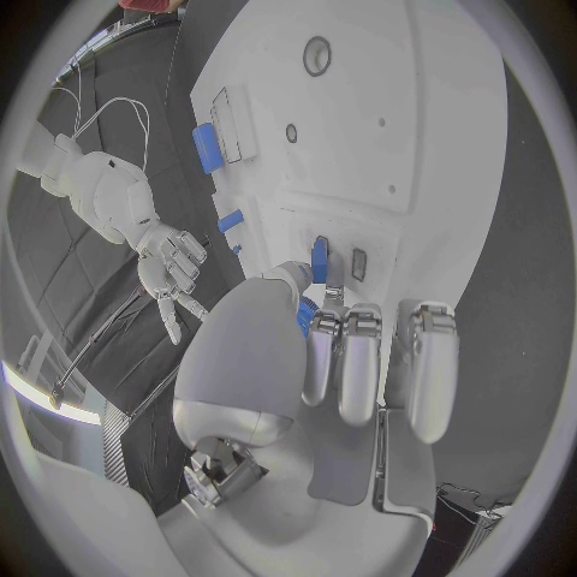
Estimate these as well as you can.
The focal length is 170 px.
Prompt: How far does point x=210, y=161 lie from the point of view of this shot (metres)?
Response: 0.194 m

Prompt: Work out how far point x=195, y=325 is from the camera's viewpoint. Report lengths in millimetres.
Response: 1011 mm

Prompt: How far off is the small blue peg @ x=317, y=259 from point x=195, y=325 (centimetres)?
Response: 114.1 cm

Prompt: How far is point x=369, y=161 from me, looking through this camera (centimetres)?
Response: 7.9 cm

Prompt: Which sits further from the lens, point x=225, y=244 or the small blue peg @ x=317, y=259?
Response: Point x=225, y=244

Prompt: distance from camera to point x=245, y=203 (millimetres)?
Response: 204 mm

